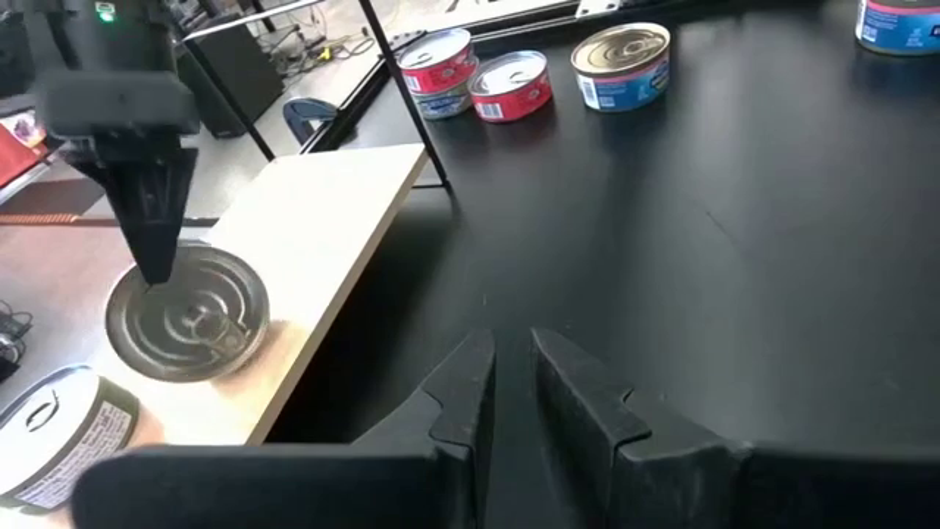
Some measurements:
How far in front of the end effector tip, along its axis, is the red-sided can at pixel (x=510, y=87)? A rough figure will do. 42 centimeters
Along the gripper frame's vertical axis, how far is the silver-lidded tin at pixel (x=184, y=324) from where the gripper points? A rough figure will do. 8 centimeters down
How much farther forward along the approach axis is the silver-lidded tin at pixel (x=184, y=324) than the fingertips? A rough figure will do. 17 centimeters
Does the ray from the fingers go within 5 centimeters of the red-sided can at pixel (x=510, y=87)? no
